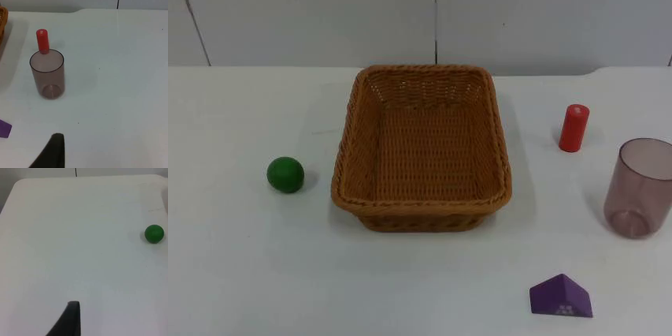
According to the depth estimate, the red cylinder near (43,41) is 55.7 cm from the camera.
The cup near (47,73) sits 41.5 cm from the camera.
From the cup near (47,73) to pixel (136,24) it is 39.7 cm.
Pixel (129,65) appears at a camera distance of 56.3 cm.
